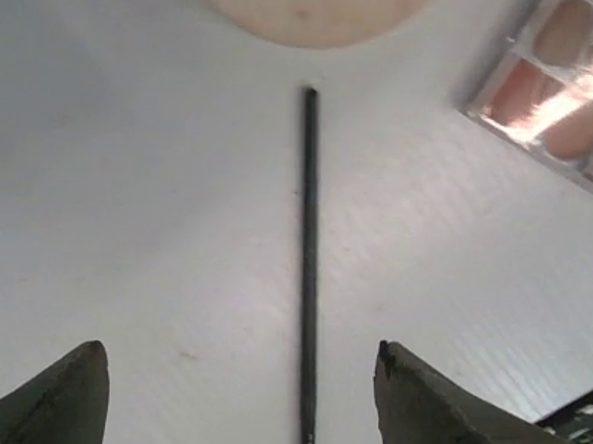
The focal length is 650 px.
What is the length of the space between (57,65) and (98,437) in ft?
0.38

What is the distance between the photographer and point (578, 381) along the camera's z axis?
9.89 inches

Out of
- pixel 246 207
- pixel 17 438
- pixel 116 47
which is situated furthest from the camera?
pixel 246 207

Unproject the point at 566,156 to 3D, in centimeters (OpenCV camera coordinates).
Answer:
(8.5, -2.0, 21.3)

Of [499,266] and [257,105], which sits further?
[499,266]

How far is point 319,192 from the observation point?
21.5cm

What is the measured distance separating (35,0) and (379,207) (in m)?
0.12

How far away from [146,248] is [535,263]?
13.5 centimetres

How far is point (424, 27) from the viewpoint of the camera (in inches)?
7.88

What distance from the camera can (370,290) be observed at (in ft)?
0.75

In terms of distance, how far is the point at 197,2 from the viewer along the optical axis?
0.19 meters

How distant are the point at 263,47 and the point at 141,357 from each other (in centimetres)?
11.7

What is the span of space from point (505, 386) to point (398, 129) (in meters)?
0.11

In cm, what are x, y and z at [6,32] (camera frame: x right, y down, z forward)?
(-8.6, -5.6, 18.9)

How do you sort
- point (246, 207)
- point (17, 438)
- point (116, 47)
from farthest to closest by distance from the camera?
point (246, 207)
point (116, 47)
point (17, 438)

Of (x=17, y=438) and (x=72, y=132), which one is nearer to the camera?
(x=17, y=438)

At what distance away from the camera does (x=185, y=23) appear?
0.633 ft

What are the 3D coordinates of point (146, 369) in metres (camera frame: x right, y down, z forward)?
(-0.056, 0.055, 0.233)

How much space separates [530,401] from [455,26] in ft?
0.47

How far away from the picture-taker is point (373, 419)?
0.25 metres

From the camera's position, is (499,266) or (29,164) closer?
(29,164)

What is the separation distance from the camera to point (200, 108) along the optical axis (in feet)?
0.66

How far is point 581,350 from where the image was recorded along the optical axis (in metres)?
0.25
